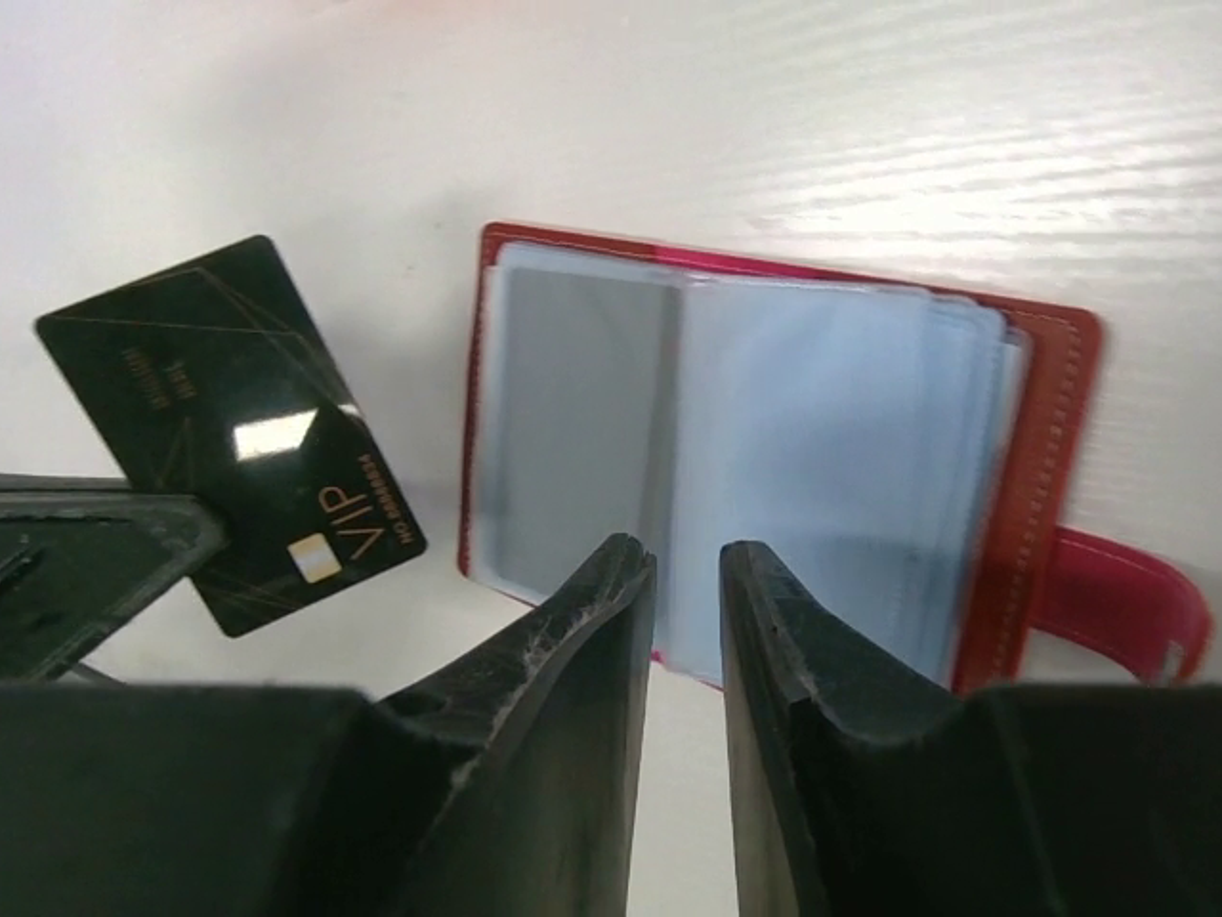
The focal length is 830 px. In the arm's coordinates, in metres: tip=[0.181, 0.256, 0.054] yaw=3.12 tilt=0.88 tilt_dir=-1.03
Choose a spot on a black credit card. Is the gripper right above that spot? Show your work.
Black credit card: at (189, 354)
Spot straight below the gripper: (776, 518)
Gap right in the image ≈ -0.119 m
Gap up in the image ≈ 0.033 m
Image right, in the arm's axes = (cos(yaw), sin(yaw)) = (cos(3.12), sin(3.12)) = (-1.000, 0.022)
Image up, in the arm's axes = (-sin(yaw), cos(yaw)) = (-0.022, -1.000)
Move = gap right × image right + gap up × image up = -0.119 × (-1.000, 0.022) + 0.033 × (-0.022, -1.000) = (0.118, -0.036) m
Target = tip + move = (0.181, 0.256) + (0.118, -0.036) = (0.299, 0.220) m
Distance to move = √(0.118² + (-0.036)²) = 0.123 m
Lined up (within 0.02 m)? 0.123 ≥ 0.02, so no
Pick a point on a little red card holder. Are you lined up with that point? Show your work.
Little red card holder: at (617, 390)
Spot straight below the gripper: (776, 518)
Gap right in the image ≈ -0.045 m
Gap up in the image ≈ 0.025 m
Image right, in the arm's axes = (cos(yaw), sin(yaw)) = (cos(3.12), sin(3.12)) = (-1.000, 0.022)
Image up, in the arm's axes = (-sin(yaw), cos(yaw)) = (-0.022, -1.000)
Move = gap right × image right + gap up × image up = -0.045 × (-1.000, 0.022) + 0.025 × (-0.022, -1.000) = (0.044, -0.026) m
Target = tip + move = (0.181, 0.256) + (0.044, -0.026) = (0.225, 0.230) m
Distance to move = √(0.044² + (-0.026)²) = 0.051 m
Lined up (within 0.02 m)? 0.051 ≥ 0.02, so no
